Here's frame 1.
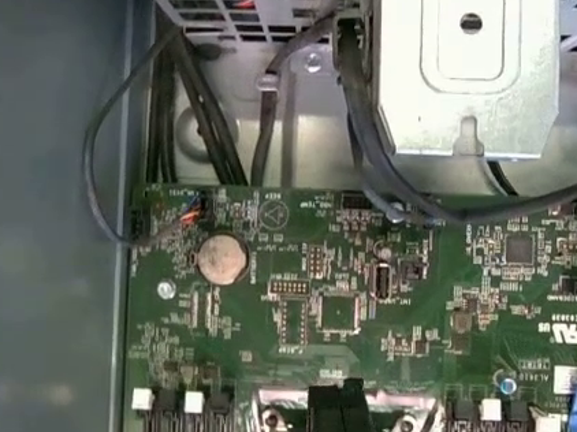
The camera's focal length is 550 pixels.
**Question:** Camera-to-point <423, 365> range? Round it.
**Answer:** About 23 cm.

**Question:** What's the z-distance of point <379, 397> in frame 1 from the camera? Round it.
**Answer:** About 23 cm.

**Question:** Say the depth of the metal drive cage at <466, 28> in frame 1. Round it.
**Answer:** About 14 cm.

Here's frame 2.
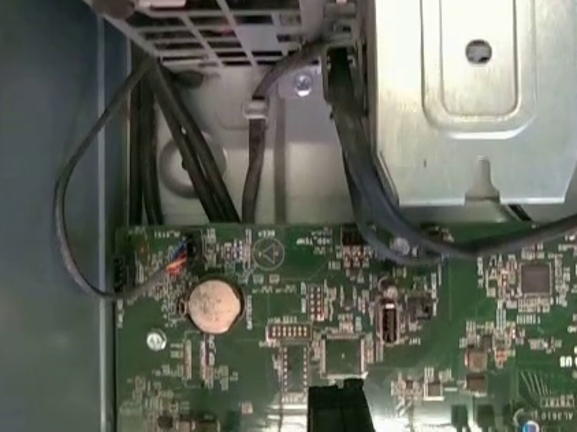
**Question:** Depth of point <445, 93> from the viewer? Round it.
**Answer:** About 12 cm.

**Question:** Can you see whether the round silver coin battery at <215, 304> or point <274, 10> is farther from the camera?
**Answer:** The round silver coin battery at <215, 304>.

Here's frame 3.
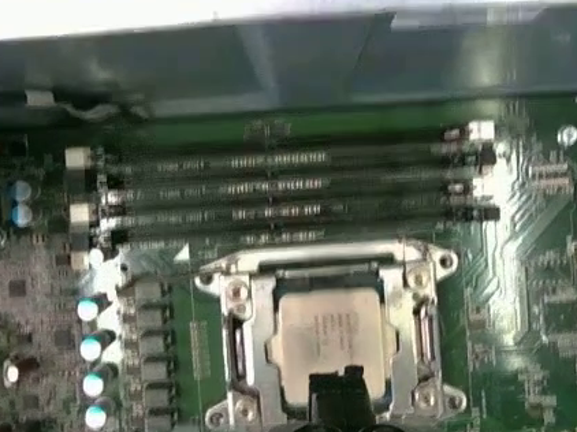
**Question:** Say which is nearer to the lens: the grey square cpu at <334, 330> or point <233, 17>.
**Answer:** Point <233, 17>.

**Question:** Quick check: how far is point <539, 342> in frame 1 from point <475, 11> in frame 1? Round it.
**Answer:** About 15 cm.

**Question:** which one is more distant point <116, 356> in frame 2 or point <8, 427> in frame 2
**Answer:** Point <116, 356> in frame 2.

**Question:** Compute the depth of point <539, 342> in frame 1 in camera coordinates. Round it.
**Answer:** About 22 cm.

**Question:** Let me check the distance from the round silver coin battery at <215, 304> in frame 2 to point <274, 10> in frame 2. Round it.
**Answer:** About 11 cm.

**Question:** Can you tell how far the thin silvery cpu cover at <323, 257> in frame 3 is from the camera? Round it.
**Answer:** About 21 cm.

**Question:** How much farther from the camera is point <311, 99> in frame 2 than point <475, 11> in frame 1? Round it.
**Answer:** 8 cm.

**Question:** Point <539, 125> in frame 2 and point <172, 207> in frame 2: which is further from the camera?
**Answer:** Point <172, 207> in frame 2.

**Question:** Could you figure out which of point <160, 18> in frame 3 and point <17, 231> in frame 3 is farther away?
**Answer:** Point <17, 231> in frame 3.

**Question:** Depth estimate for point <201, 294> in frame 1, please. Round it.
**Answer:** About 23 cm.

